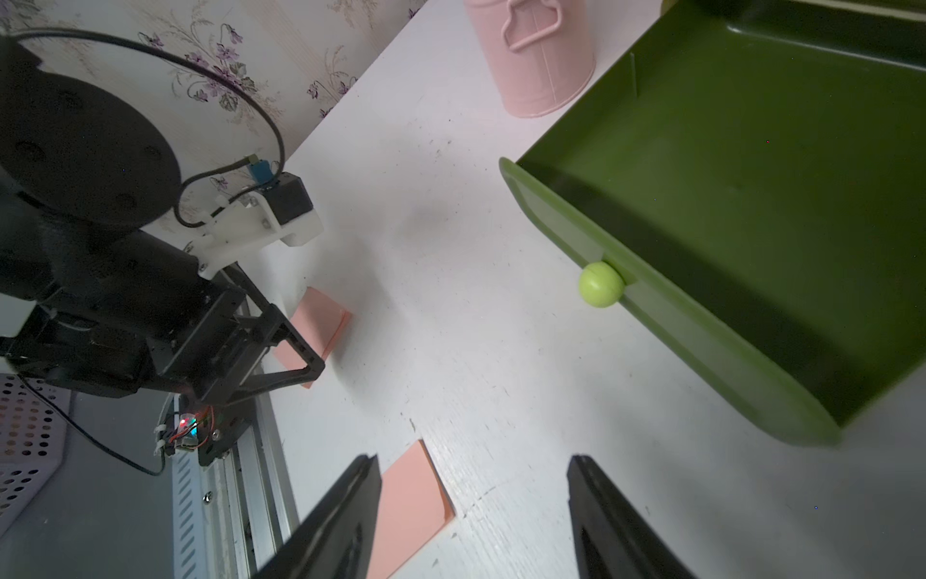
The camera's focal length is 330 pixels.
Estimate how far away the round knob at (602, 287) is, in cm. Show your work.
Physical size ≈ 2.3 cm
Edges: (583, 269), (616, 301)
Size in pixels = sqrt((616 - 583)^2 + (301 - 269)^2) = 46 px
Depth = focal length * physical size / size in pixels = 330 * 2.3 / 46 = 16.5 cm
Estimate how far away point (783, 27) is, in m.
0.211
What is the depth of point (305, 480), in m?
0.265
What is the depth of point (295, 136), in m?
0.566
